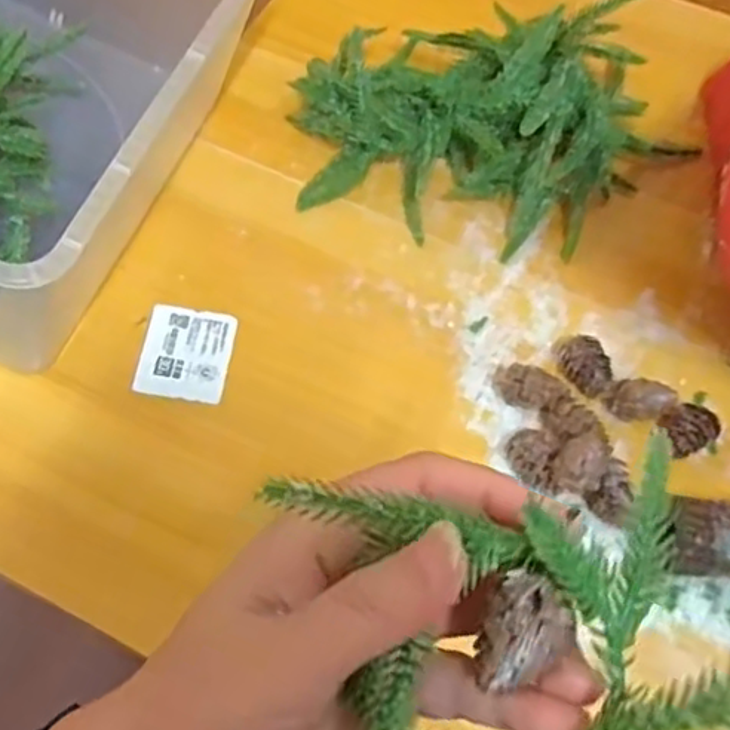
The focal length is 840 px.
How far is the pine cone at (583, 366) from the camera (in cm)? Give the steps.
Opposite edges: (560, 340), (609, 388)
True span ≈ 3.7 cm
Span in pixels = √((609 - 560)² + (388 - 340)²) = 69 px
Distance from the camera = focal length × true span / span in pixels = 840 × 3.7 / 69 = 45.0 cm
